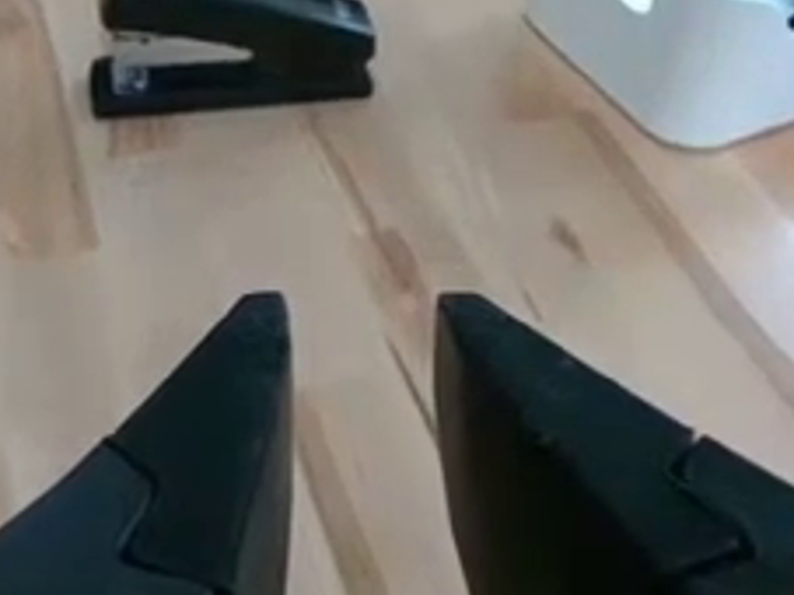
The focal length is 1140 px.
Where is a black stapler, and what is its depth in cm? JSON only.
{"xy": [232, 40], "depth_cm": 47.3}
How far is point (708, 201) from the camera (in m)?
0.456
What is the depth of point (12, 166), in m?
0.457
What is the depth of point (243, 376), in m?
0.086
